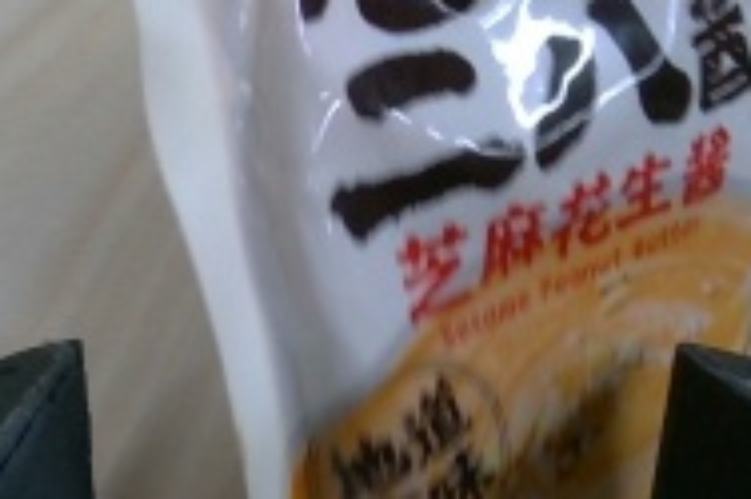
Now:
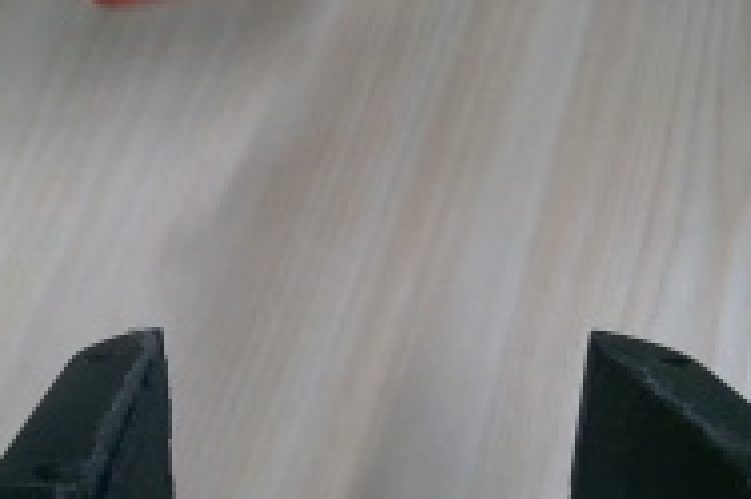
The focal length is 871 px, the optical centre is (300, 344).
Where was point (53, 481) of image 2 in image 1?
on the gripper
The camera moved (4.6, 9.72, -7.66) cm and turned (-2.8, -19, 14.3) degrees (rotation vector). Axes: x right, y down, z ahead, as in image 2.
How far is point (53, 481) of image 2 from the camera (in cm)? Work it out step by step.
Match in image 1: it moves with the camera, so can't triangulate
Depth by eye ≈ 7.0 cm
